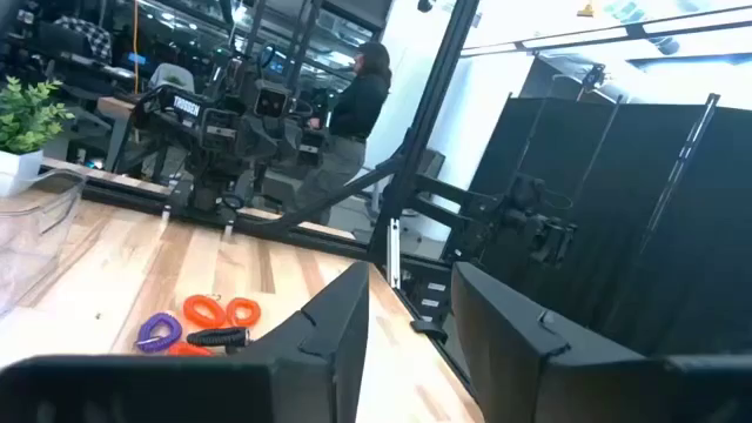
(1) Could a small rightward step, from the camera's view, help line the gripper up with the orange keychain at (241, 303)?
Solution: No.
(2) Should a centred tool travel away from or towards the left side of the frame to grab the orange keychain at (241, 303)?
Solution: Towards.
